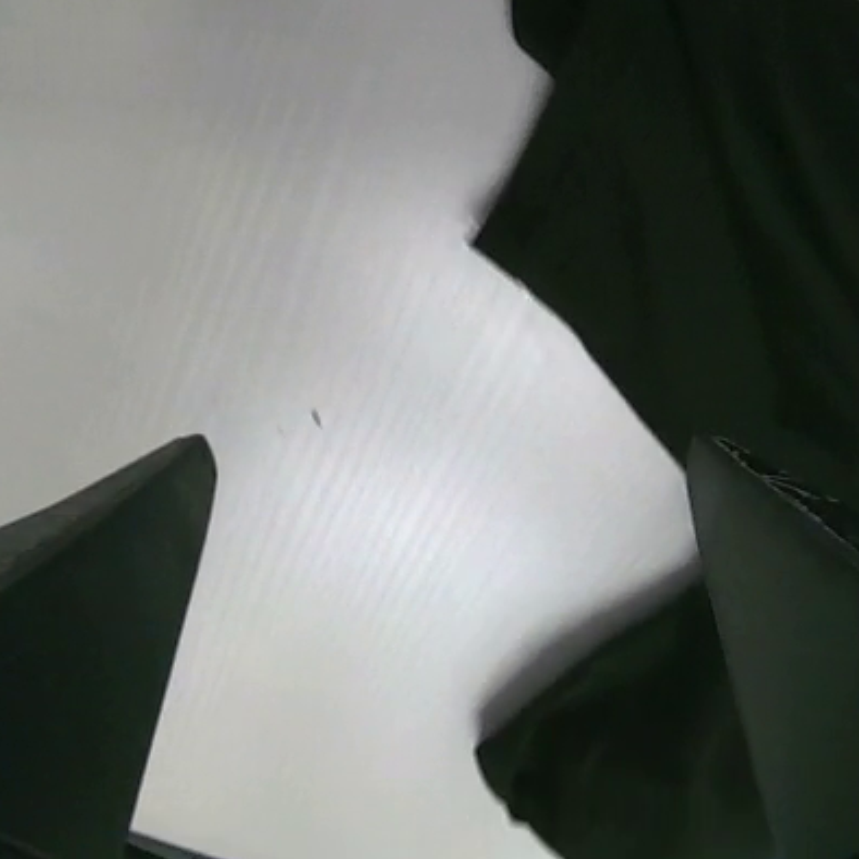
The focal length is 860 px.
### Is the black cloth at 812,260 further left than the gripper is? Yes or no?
no

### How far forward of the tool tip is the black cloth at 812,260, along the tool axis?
7.8 cm along the approach axis.

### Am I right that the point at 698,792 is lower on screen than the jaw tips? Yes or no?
Yes.

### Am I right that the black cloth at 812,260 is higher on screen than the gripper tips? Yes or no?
Yes.

